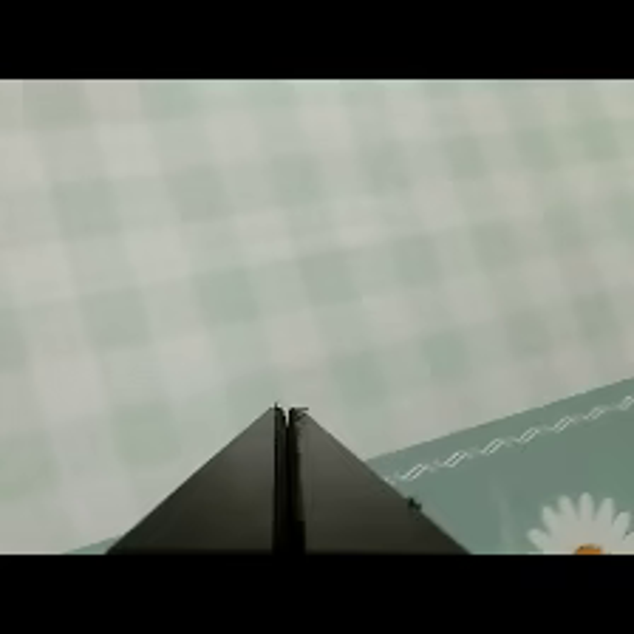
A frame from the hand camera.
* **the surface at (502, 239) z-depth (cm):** 56.4
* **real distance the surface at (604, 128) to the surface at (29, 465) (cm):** 56.1
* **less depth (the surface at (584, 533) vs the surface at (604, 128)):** surface at (584, 533)
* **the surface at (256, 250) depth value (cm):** 48.6
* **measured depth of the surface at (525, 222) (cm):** 57.5
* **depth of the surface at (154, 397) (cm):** 44.1
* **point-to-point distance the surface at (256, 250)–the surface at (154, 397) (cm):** 12.7
